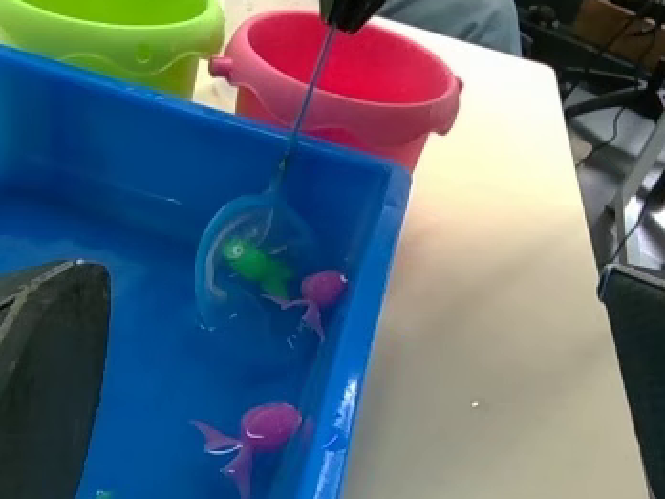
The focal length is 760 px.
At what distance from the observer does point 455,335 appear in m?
0.353

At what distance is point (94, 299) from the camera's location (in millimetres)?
93

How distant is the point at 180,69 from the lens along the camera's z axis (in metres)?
0.350

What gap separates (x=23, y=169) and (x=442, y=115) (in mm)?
188

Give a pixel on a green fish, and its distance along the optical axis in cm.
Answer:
(255, 266), 30.9 cm

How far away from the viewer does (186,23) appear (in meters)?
0.353

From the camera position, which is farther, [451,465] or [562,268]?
[562,268]

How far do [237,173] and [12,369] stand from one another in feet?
0.844

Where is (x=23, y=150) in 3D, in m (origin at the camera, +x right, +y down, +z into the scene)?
(-0.136, -0.043, 0.333)

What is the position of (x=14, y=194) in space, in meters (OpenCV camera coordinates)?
(-0.144, -0.024, 0.340)

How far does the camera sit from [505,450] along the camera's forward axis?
0.298 metres

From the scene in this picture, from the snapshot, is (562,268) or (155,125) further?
(562,268)

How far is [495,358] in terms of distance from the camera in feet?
1.140

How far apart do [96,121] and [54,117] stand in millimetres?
19

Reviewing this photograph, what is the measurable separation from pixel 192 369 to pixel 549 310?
207mm

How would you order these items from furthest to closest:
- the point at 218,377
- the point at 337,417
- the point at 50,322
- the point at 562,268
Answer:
the point at 562,268
the point at 218,377
the point at 337,417
the point at 50,322

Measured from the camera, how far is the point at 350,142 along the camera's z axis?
1.064 feet

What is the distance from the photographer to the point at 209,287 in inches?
11.88
